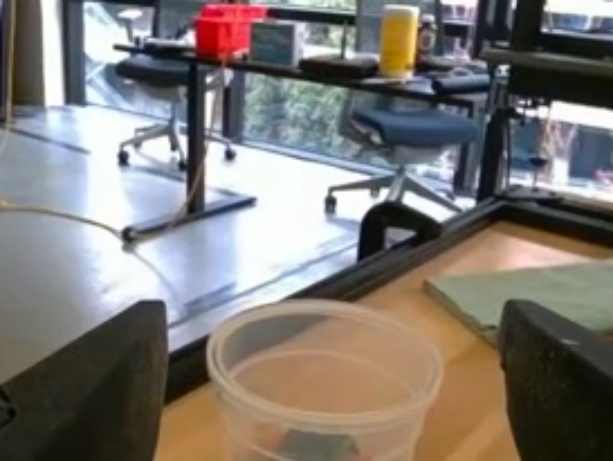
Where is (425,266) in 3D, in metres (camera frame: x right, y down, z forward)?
(0.109, 0.033, 0.685)

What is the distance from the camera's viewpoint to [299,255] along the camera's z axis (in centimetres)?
288.0

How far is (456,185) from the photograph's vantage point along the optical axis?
131.23 inches

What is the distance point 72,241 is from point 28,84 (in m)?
2.365

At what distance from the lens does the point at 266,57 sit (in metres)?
2.383

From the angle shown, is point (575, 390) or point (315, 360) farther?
point (315, 360)

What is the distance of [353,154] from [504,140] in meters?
2.314

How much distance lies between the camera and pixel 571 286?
63.8 cm

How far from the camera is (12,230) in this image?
2925 millimetres

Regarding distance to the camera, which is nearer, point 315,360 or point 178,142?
point 315,360

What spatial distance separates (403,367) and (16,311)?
2.172 meters

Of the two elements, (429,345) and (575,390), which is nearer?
(575,390)

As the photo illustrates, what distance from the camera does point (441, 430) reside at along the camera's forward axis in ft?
1.436

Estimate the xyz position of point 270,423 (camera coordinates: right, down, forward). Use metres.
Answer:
(-0.015, 0.079, 0.300)

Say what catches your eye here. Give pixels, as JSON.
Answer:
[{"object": "cup", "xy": [324, 412]}]

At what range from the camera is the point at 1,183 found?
11.287ft

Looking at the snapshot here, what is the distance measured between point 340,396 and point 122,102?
183.37 inches

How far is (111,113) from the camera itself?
4.920 meters
